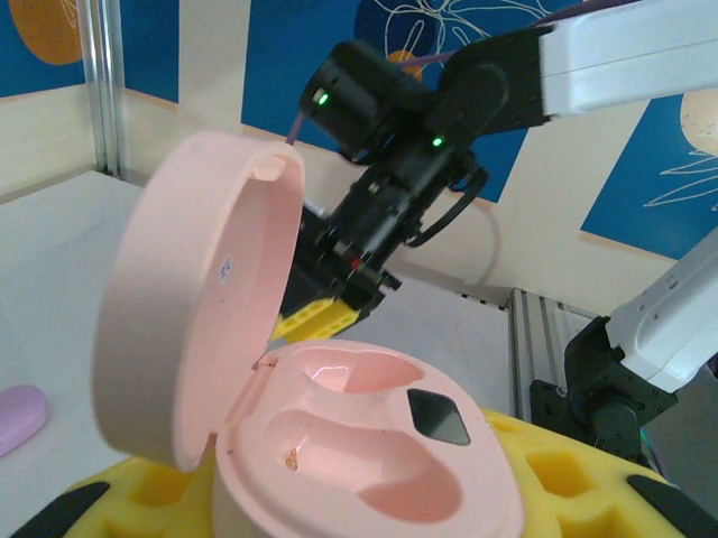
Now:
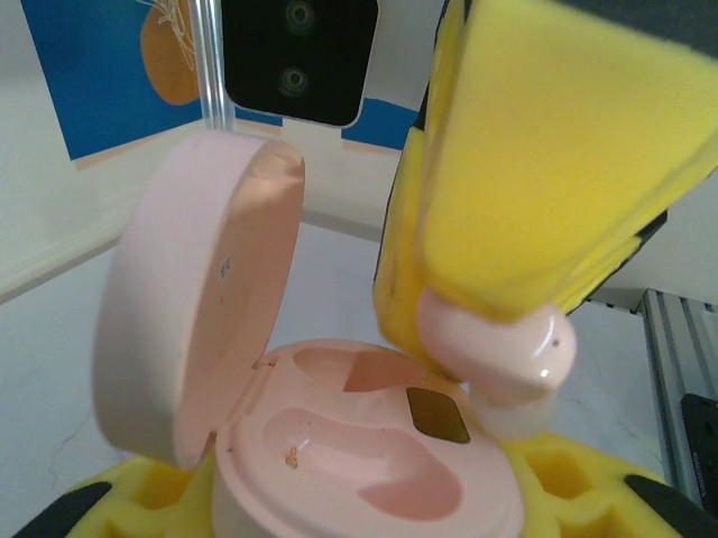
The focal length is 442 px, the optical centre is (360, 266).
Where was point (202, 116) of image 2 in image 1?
[85, 80]
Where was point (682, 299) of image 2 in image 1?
[541, 298]
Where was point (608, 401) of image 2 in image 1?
[472, 387]
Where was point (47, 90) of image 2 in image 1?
out of view
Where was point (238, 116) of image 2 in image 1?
[128, 85]
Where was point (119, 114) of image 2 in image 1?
out of view
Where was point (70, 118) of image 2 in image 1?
out of view
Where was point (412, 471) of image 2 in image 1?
moved
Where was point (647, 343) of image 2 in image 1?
[509, 335]
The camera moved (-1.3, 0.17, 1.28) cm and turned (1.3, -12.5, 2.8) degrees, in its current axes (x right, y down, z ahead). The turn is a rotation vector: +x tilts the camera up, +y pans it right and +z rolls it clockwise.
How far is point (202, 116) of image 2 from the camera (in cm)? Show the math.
In image 1: (85, 80)
Lens distortion: small
With the camera's turn undone = (85, 80) rotated by (-1.3, 12.5, -2.8) degrees = (199, 120)
Parallax in y = 120 − 116 = 4 px, too small to triangulate
Depth ≈ 76.8 cm
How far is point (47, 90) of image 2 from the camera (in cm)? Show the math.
In image 1: out of view, so can't triangulate
Depth ≈ 52.2 cm
